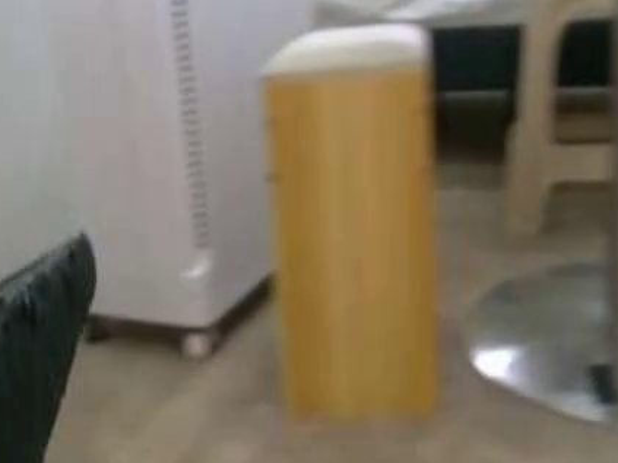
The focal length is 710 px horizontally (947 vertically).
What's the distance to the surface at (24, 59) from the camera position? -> I'd say 163.0 centimetres.
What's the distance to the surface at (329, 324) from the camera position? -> I'd say 103.5 centimetres.
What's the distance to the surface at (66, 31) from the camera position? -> I'd say 122.7 centimetres.
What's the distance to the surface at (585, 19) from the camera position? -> I'd say 174.5 centimetres.
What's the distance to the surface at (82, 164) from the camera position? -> I'd say 127.9 centimetres.
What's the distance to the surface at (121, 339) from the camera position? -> I'd say 137.8 centimetres.
